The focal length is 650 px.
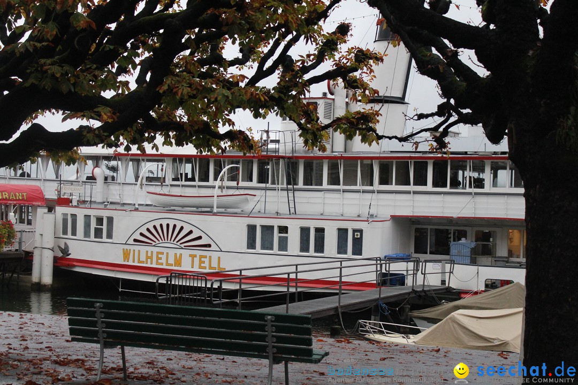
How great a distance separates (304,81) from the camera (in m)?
9.74

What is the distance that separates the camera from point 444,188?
22047 mm

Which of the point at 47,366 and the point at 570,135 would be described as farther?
the point at 47,366

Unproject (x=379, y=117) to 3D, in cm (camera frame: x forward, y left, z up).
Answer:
(2556, -357, 294)

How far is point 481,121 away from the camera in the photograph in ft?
24.3

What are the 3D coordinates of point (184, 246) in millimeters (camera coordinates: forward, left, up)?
(23547, 3772, -1949)

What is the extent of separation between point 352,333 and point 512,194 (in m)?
9.09

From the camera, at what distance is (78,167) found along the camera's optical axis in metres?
30.5

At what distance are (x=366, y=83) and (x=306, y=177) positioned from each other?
1359 centimetres

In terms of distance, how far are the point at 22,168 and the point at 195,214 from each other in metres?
10.9

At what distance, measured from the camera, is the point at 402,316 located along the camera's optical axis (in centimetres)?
1752

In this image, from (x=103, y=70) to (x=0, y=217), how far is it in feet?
92.3

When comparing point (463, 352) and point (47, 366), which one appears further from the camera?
point (463, 352)

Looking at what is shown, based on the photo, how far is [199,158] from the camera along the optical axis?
26156mm

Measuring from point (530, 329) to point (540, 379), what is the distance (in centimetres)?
43

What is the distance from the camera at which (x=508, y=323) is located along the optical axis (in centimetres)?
1324

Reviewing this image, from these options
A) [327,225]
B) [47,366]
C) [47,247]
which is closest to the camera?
[47,366]

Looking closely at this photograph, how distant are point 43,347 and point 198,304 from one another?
20.1 ft

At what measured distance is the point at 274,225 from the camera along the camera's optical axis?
72.9 ft

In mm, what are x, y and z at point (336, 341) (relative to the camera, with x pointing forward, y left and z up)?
(11812, -871, -2719)

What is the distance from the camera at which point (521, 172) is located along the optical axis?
5.60 meters

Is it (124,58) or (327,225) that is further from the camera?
(327,225)

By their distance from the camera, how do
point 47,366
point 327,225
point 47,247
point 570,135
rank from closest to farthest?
point 570,135
point 47,366
point 327,225
point 47,247
